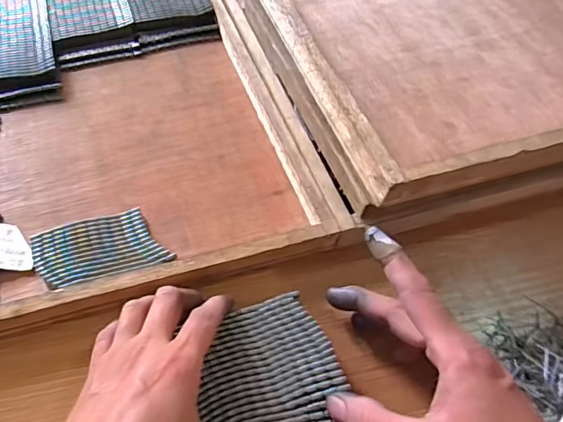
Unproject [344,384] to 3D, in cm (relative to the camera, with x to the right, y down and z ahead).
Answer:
(3.4, 10.1, 29.7)

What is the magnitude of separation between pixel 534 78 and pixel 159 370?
34.4 centimetres

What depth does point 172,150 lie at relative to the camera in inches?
15.18

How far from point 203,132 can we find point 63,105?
0.446ft

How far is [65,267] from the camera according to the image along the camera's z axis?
303 mm

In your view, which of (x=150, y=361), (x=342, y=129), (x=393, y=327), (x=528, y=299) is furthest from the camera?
(x=528, y=299)

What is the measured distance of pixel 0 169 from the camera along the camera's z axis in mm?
352

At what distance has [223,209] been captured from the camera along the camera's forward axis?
1.187 ft

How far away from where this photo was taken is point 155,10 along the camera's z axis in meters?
0.450

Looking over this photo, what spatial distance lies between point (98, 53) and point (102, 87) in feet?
0.141

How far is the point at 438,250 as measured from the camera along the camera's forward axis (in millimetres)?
373

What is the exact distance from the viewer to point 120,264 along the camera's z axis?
312 mm

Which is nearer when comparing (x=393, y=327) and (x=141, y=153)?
(x=393, y=327)

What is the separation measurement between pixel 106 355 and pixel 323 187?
19.2cm

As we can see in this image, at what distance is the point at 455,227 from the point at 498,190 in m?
0.040

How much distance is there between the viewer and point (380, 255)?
0.285 metres

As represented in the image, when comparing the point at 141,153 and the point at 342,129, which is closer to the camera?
the point at 342,129

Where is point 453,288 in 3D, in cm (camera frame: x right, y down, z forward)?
(11.4, 5.2, 35.9)

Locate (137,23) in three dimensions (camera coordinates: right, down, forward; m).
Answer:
(-0.145, -0.189, 0.438)

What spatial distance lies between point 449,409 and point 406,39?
0.913ft

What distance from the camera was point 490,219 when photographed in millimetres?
401

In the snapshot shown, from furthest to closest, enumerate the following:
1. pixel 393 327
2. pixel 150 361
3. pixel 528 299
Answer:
pixel 528 299 > pixel 393 327 > pixel 150 361

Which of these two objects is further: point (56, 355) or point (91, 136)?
point (91, 136)
